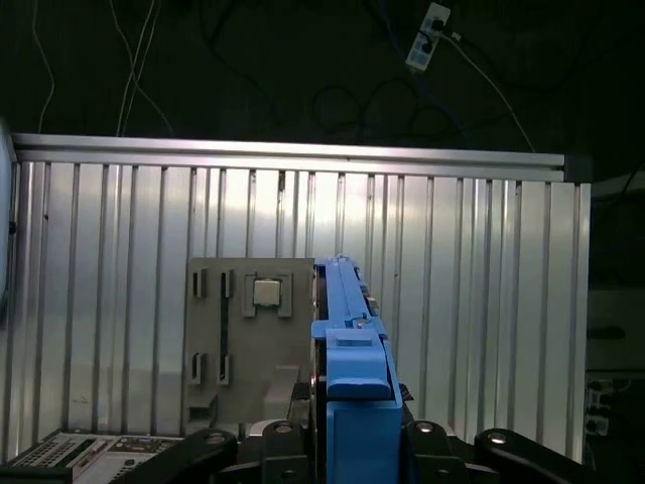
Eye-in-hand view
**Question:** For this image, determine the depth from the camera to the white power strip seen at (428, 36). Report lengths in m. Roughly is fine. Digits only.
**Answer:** 1.37

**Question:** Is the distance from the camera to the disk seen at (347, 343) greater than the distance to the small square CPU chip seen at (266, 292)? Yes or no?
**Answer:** no

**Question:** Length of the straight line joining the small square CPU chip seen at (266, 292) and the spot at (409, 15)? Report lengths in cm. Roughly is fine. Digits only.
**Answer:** 128

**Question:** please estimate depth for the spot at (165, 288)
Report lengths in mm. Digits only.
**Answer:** 535

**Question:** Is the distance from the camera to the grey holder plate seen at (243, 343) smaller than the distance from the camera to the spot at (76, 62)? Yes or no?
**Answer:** yes

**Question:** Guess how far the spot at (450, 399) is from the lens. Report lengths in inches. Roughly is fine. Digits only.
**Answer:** 21

